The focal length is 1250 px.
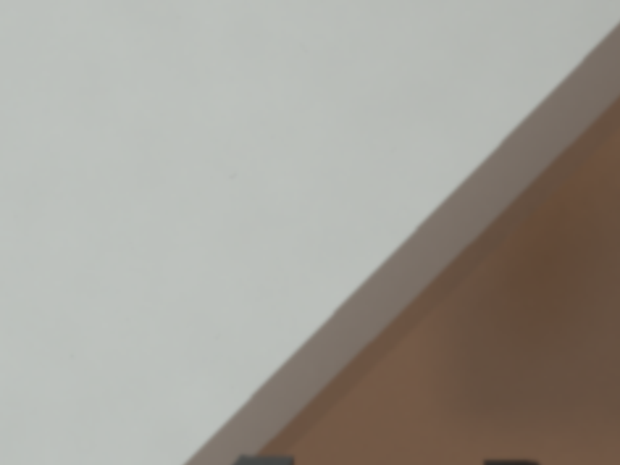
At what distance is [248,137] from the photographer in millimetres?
898

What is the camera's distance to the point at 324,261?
927 mm

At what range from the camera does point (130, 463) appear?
103.7 centimetres

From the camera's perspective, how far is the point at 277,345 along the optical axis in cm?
96.4

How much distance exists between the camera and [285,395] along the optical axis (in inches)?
6.43

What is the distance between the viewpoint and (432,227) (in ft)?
0.521

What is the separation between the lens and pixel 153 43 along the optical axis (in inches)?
34.71

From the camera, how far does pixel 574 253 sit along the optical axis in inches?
5.24

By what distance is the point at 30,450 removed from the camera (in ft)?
3.445
